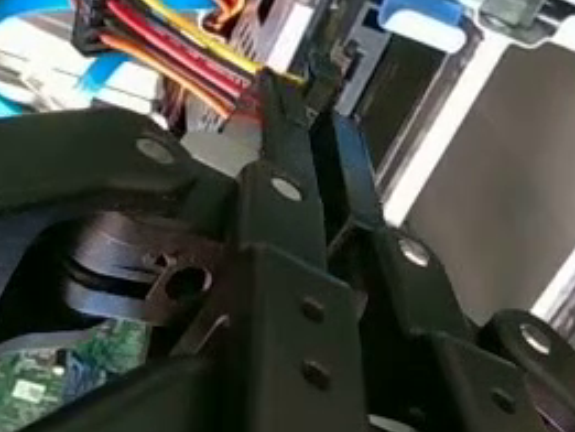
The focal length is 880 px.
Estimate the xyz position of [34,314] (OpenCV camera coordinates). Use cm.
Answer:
(-3.3, 1.3, 11.1)

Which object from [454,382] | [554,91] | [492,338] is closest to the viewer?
[454,382]

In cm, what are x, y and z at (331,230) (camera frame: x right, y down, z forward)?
(0.7, 0.2, 14.1)

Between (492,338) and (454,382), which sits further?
(492,338)

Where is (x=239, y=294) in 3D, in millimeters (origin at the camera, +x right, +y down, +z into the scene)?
(-6, 9, 99)

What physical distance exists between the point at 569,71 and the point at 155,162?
0.173 meters

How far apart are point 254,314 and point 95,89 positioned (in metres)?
0.194

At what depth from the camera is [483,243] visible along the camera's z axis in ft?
0.915

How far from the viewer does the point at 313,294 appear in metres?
0.100

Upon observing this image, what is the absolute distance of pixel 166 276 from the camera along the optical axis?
11.8 centimetres

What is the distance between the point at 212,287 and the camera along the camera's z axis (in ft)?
0.367

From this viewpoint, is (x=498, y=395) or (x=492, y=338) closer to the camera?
(x=498, y=395)

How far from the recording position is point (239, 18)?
23.2cm

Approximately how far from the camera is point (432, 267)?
0.134 metres

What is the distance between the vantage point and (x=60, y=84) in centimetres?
28.5

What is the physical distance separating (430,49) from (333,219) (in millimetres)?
57

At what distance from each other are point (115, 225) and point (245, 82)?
0.066 m

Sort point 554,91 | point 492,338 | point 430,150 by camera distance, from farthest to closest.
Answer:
1. point 554,91
2. point 430,150
3. point 492,338

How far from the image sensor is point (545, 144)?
258mm

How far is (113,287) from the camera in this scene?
0.380 feet

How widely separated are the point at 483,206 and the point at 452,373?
188 millimetres

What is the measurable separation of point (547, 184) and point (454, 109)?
2.94 inches
